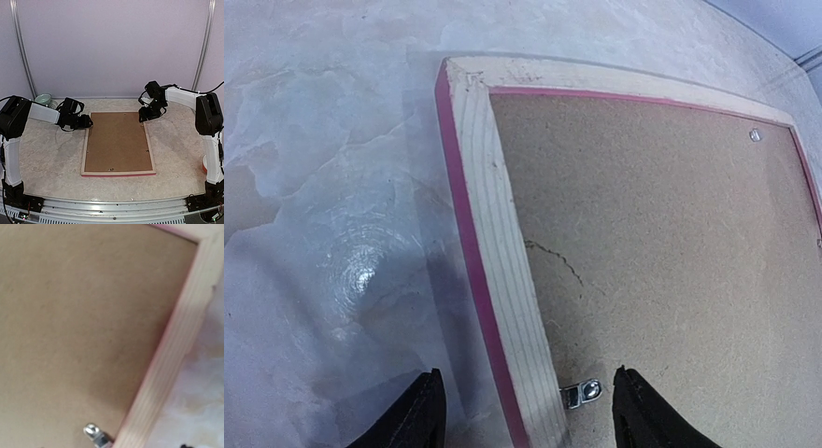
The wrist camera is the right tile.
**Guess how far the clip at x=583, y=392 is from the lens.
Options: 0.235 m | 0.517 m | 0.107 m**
0.107 m

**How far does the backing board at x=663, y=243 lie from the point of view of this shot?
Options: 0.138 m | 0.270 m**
0.138 m

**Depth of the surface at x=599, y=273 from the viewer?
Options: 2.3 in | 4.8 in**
4.8 in

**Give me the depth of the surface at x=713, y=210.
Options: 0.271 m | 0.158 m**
0.158 m

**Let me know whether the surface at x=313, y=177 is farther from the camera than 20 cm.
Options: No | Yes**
No

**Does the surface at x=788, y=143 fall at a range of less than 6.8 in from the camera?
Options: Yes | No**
No

